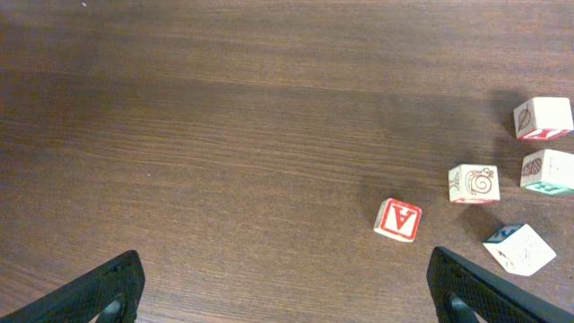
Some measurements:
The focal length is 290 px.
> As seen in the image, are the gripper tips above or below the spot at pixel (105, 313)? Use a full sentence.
In the image, the gripper tips are above the spot at pixel (105, 313).
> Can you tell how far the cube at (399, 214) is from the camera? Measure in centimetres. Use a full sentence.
In this image, the depth of the cube at (399, 214) is roughly 25.6 cm.
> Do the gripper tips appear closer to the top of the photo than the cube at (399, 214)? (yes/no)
No.
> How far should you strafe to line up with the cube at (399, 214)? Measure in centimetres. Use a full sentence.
Lining my fingers up with the cube at (399, 214) takes a sideways move of 10.0 cm right.
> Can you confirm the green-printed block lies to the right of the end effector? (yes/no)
yes
